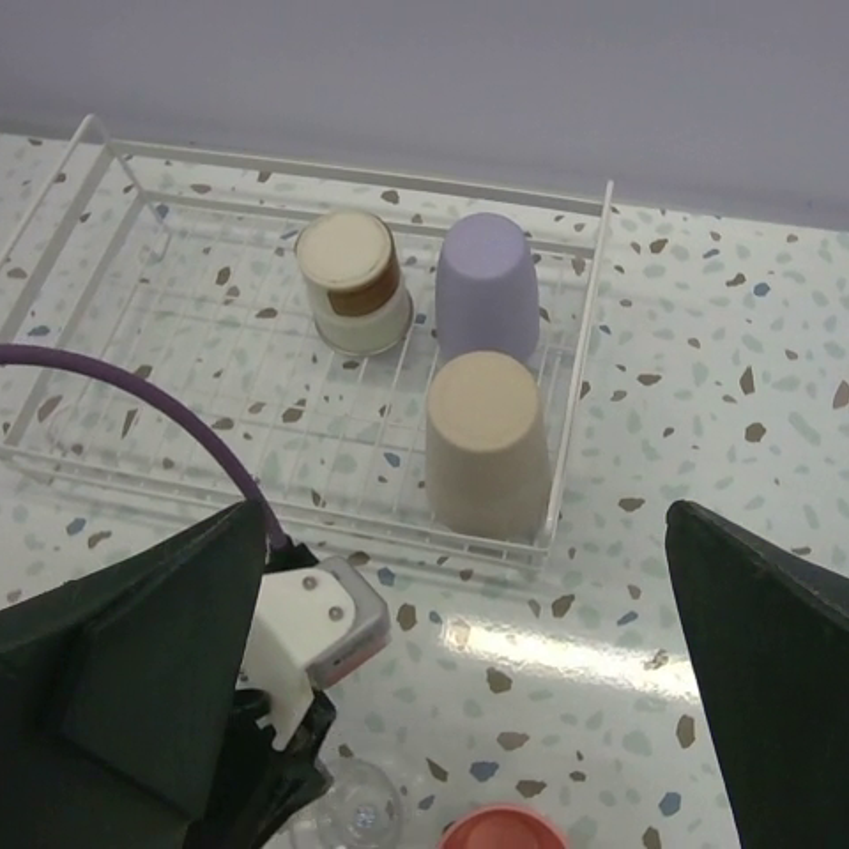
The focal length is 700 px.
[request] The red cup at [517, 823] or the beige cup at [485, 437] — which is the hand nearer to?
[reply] beige cup
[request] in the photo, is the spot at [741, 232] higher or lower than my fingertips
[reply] Higher
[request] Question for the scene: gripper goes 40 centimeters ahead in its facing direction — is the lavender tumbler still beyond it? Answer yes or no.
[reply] No
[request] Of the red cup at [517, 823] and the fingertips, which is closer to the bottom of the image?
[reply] The red cup at [517, 823]
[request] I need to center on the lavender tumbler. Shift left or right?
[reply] right
